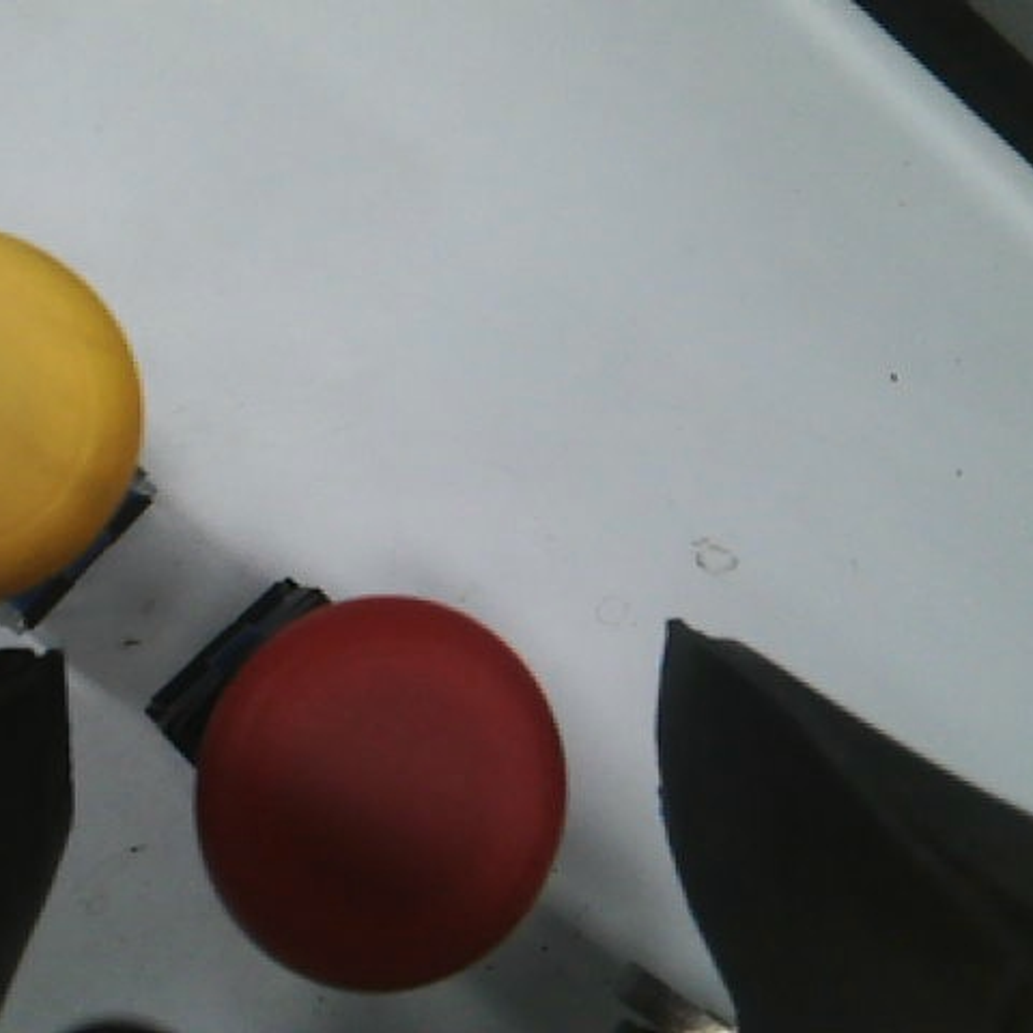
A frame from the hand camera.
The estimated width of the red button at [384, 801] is 3.8 centimetres.
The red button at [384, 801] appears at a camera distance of 10.6 centimetres.
